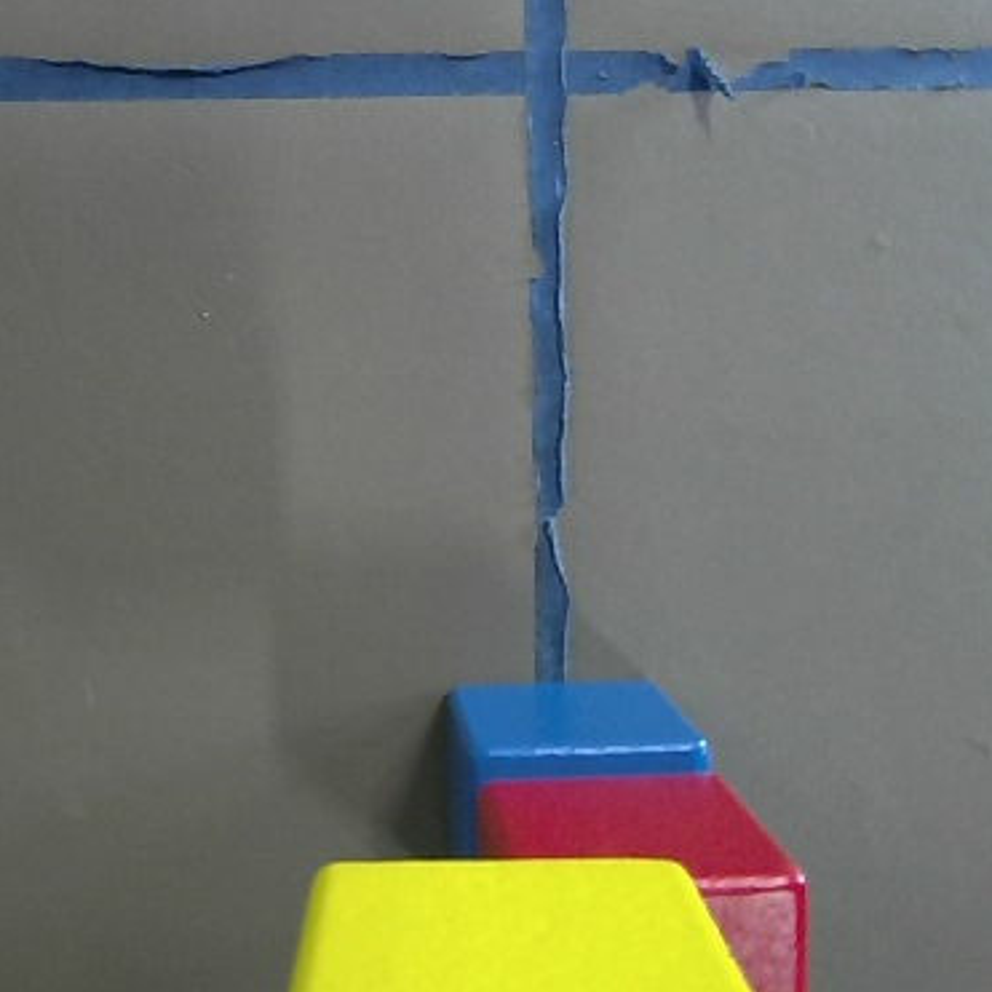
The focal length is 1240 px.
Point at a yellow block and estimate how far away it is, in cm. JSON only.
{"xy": [565, 958], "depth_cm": 14.1}
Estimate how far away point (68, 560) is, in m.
0.289
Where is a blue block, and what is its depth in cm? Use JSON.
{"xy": [600, 725], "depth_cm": 26.3}
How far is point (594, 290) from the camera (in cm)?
29.4
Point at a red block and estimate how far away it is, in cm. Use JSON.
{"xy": [688, 819], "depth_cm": 23.2}
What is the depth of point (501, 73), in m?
0.289
